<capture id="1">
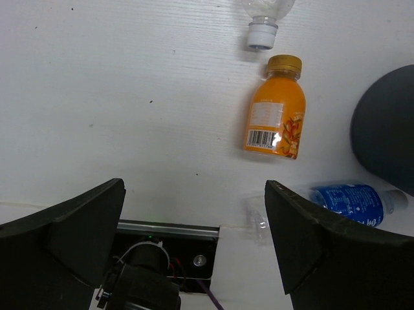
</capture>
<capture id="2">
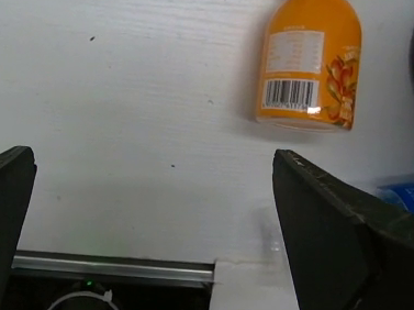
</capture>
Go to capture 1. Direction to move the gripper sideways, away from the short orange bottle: left.
